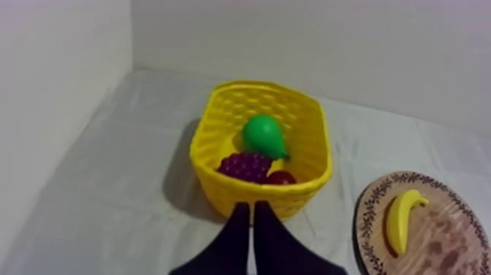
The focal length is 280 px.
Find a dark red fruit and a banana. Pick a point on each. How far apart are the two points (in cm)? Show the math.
Dark red fruit: at (278, 175), depth ≈ 43.1 cm
Banana: at (410, 197), depth ≈ 41.6 cm
Gap in the image plane ≈ 23.4 cm
Depth gap = 43.1 - 41.6 = 1.5 cm
Total distance = √(gap in the image plane² + depth gap²) = √(23.4² + 1.5²) = 23.4 cm
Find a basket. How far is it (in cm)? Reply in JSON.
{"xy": [242, 99], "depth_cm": 51.1}
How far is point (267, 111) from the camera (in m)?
0.523
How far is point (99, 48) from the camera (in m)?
0.530
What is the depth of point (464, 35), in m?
0.510
